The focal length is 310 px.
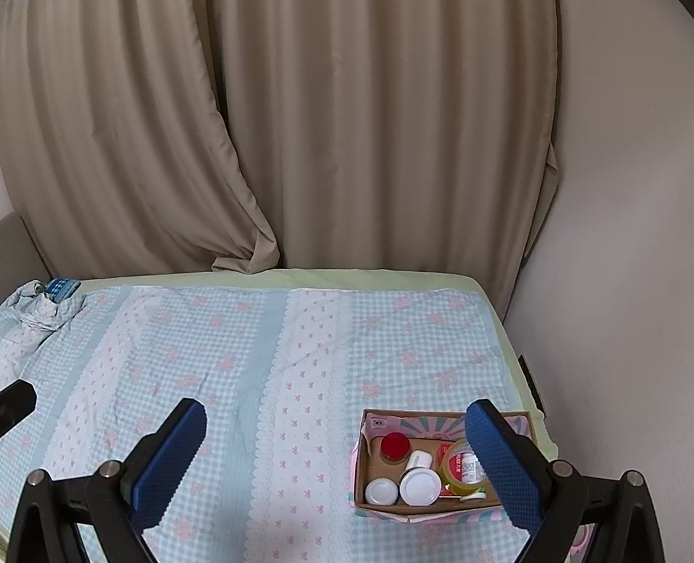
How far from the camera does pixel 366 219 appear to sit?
93.8 cm

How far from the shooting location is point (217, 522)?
1.261ft

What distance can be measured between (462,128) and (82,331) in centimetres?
137.0

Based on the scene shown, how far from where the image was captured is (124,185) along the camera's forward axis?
2.726ft

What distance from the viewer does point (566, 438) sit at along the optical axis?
591mm

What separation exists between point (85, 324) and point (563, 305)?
1.509 meters

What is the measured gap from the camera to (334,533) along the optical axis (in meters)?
0.387

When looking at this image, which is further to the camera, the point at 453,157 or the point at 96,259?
the point at 96,259

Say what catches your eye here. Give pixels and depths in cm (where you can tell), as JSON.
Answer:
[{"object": "small white bottle", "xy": [468, 466], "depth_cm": 44.0}, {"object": "pink cardboard box", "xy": [373, 509], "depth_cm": 35.3}, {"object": "wall", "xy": [634, 273]}, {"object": "blue checked cover", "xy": [242, 363], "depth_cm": 68.4}, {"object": "red-capped jar", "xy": [394, 446], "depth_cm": 48.3}]

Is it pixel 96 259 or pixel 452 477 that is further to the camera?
pixel 96 259

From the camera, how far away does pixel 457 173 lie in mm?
874

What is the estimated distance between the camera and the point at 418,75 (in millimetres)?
687

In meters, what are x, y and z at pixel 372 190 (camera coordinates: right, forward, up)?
(0.077, 0.881, 0.269)

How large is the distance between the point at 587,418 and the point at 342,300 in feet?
2.435

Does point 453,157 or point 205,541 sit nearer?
point 205,541

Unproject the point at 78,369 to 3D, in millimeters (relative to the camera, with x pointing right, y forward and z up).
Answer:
(-797, 627, -235)

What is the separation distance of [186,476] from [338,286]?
0.651 meters

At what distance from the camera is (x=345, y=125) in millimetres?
781
